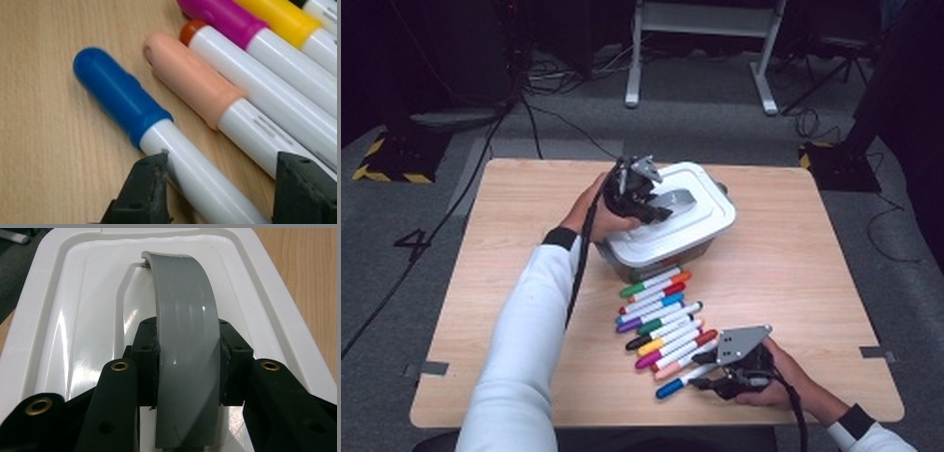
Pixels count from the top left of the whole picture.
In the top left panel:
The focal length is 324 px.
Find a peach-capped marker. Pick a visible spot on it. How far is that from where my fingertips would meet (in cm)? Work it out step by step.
Where the fingertips would meet: pixel (220, 174), depth: about 11.2 cm
Peach-capped marker: pixel (192, 79), depth: about 12.4 cm
Forward = object depth - fingertip depth = 12.4 - 11.2 = 1.2 cm
Right of the fingertips: about -1.0 cm
Down from the fingertips: about -3.6 cm
Distance = sqrt(forward^2 + right^2 + down^2) = sqrt(1.2^2 + (-1.0)^2 + (-3.6)^2) = 3.9 cm
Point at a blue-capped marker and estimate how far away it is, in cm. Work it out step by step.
Pixel: (178, 156)
Edge pixels: (195, 208), (226, 177)
Apparent span = sqrt((226 - 195)^2 + (208 - 177)^2) = 44 px
Physical span: about 1.4 cm
Distance = focal length * physical span / apparent span = 324 * 1.4 / 44 = 10.3 cm
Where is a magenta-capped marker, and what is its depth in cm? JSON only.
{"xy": [215, 8], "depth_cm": 13.9}
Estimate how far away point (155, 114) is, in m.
0.108
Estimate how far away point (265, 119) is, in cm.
11.6
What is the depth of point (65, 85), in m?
0.139
